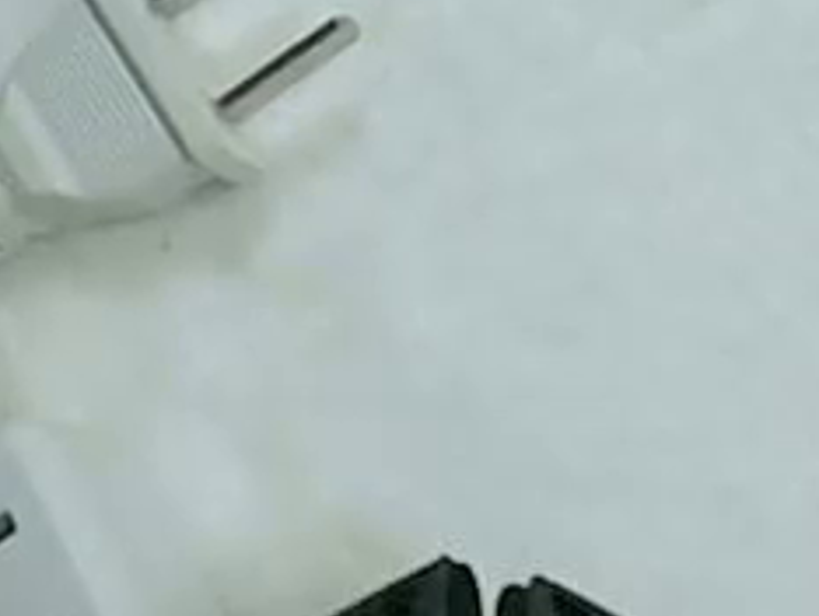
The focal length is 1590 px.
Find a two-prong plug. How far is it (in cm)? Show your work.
Pixel: (110, 124)
Opposite edges: (65, 8), (142, 215)
Size in pixels = sqrt((142 - 65)**2 + (215 - 8)**2) = 221 px
Real size ~ 2.1 cm
Depth = focal length * real size / size in pixels = 1590 * 2.1 / 221 = 15.1 cm
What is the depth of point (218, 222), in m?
0.163
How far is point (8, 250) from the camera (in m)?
0.162
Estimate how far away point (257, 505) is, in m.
0.160
